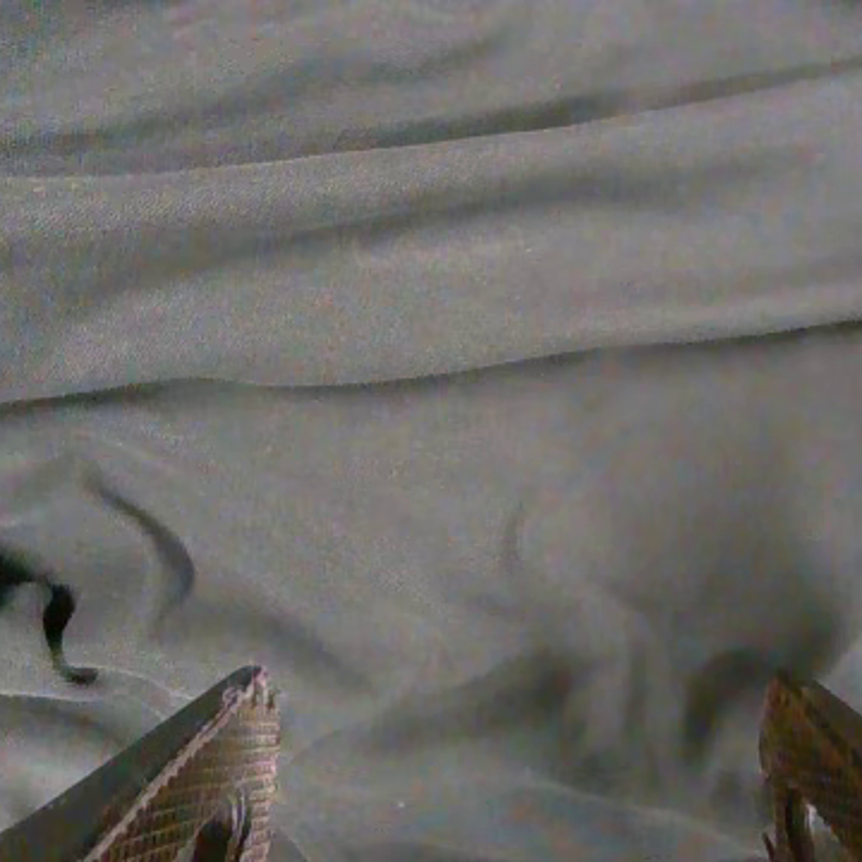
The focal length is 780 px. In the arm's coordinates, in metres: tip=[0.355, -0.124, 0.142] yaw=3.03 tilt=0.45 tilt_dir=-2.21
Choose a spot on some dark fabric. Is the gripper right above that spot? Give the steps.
Dark fabric: pixel (532, 362)
Spot straight below the gripper: (407, 503)
Error right in the picture ~ 0.040 m
Error up in the picture ~ 0.044 m
Picture right, in the arm's axes = (cos(yaw), sin(yaw)) = (cos(3.03), sin(3.03)) = (-0.994, 0.111)
Picture up, in the arm's axes = (-sin(yaw), cos(yaw)) = (-0.111, -0.994)
Move = error right * picture right + error up * picture up = 0.040 * (-0.994, 0.111) + 0.044 * (-0.111, -0.994) = (-0.045, -0.039) m
New position = tip + move = (0.355, -0.124) + (-0.045, -0.039) = (0.310, -0.163) m
Distance to move = sqrt((-0.045)**2 + (-0.039)**2) = 0.060 m
Lined up (within 0.02 m)? 0.060 >= 0.02, so no
